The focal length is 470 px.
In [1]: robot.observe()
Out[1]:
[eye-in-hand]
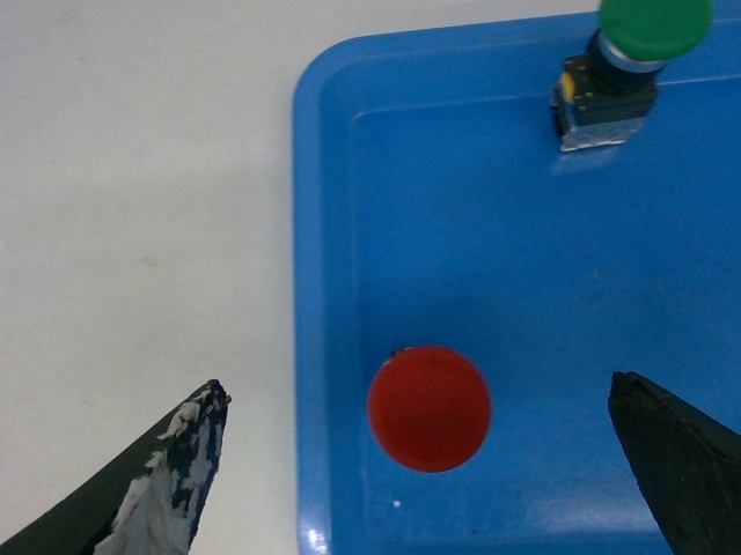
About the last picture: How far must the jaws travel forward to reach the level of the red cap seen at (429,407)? About 2.9 cm along the axis.
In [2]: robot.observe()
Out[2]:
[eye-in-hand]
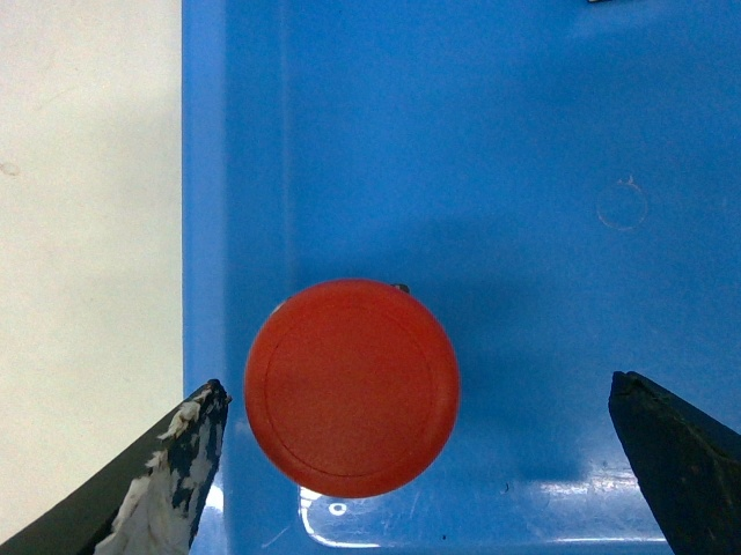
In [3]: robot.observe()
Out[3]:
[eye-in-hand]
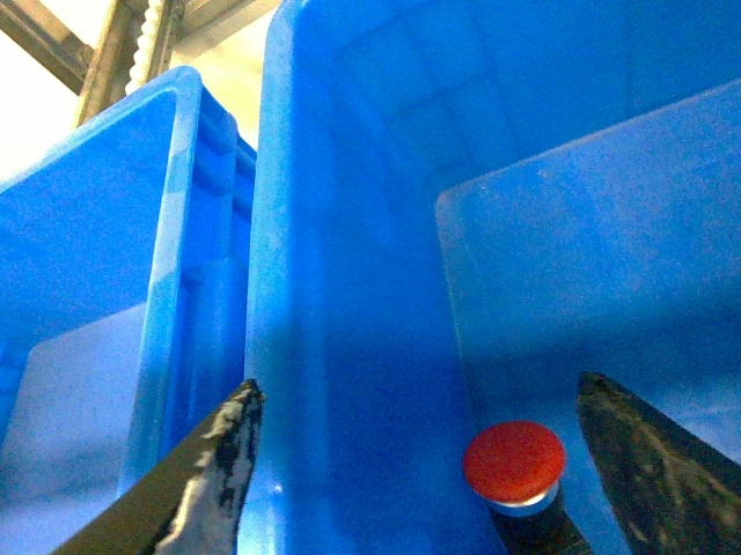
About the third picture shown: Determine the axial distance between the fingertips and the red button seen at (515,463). 1.0 cm ahead.
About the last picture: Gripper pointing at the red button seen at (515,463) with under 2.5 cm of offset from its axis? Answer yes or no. no
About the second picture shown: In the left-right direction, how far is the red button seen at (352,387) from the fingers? Should be 1.4 cm to the left.
